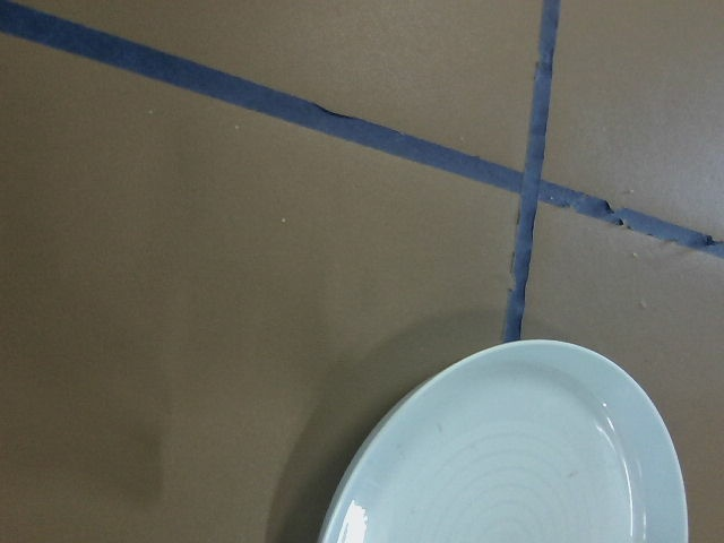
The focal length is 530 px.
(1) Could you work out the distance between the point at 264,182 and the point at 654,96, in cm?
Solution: 21.2cm.
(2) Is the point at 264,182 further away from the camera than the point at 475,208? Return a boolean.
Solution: False
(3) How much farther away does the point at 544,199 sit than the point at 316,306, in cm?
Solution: 4.6cm.
